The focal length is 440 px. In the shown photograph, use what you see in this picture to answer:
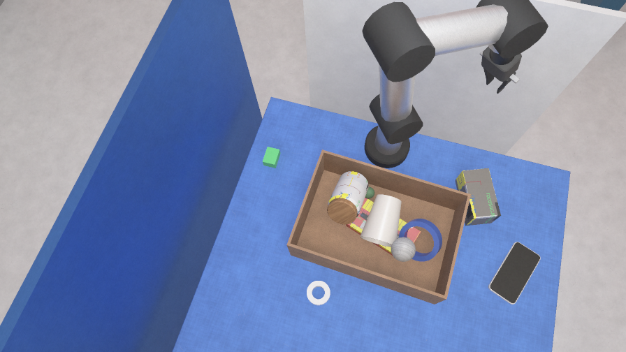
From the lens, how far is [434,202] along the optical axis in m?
1.18

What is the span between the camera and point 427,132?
195.5 cm

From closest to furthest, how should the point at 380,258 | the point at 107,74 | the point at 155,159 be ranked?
the point at 155,159 < the point at 380,258 < the point at 107,74

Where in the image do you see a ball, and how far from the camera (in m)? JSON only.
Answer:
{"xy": [403, 249], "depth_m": 1.008}

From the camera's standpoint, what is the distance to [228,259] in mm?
1151

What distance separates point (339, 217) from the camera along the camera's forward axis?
3.492 feet

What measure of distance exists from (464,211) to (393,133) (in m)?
0.25

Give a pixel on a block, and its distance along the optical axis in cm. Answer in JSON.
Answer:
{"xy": [271, 157], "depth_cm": 122.5}

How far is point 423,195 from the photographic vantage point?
1.16m

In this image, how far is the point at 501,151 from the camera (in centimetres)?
191.5

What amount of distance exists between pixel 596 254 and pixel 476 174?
1140mm

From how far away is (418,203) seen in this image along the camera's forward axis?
3.897 ft

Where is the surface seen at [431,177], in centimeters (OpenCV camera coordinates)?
(32.6, 0.5, 121.7)

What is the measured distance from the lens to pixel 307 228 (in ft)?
3.85

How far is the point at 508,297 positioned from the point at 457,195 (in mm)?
280

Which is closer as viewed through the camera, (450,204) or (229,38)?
(229,38)

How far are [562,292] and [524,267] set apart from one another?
0.92 m

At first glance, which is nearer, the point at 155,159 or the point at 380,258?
the point at 155,159

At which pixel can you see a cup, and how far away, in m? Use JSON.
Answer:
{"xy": [383, 221], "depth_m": 1.057}

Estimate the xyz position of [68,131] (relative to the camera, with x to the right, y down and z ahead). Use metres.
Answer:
(-1.211, -0.219, 2.189)
